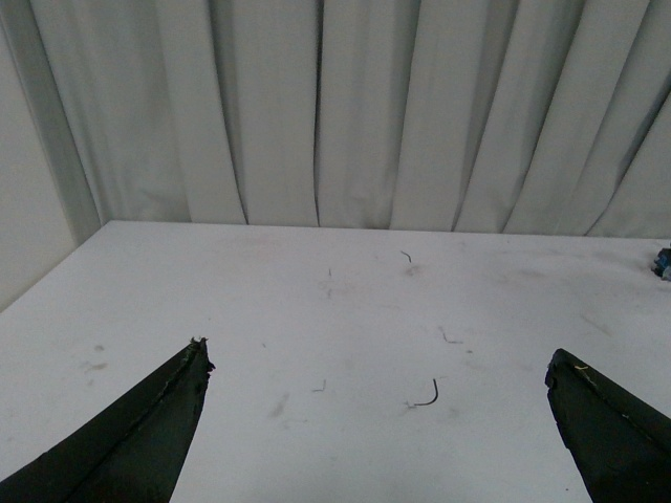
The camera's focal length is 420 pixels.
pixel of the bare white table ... [316, 305]
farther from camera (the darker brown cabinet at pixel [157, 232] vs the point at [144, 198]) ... darker brown cabinet not found
